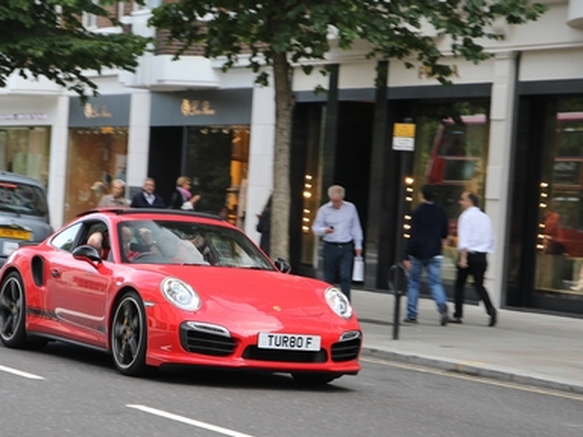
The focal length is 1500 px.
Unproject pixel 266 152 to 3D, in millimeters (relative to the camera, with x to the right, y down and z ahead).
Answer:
(-488, -1282, 29136)

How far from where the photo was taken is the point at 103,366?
12363mm

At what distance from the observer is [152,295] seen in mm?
11333

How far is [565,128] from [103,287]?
1275 centimetres

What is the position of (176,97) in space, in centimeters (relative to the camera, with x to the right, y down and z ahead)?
(-246, -259, 3207)

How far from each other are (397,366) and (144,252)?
11.9 ft

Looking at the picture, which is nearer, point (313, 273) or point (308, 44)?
point (308, 44)

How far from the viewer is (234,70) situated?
30.2m

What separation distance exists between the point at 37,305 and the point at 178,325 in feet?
7.87

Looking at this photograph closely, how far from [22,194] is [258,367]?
12.1 m

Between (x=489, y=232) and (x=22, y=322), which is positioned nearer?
(x=22, y=322)

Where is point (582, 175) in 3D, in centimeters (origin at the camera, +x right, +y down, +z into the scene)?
(440, -65, 2297)

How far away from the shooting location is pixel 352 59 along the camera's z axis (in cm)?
2683

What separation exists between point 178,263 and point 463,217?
366 inches

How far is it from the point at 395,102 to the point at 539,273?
440cm

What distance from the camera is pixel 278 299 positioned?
11.5 metres

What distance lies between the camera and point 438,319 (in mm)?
21090

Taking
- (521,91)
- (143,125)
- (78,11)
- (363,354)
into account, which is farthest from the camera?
(143,125)

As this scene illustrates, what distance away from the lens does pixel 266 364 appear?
439 inches

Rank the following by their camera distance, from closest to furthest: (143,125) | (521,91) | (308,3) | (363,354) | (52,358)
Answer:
1. (52,358)
2. (363,354)
3. (308,3)
4. (521,91)
5. (143,125)

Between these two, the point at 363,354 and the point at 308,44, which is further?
the point at 308,44

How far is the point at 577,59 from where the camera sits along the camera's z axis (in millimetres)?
22586

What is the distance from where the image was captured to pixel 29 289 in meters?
13.2
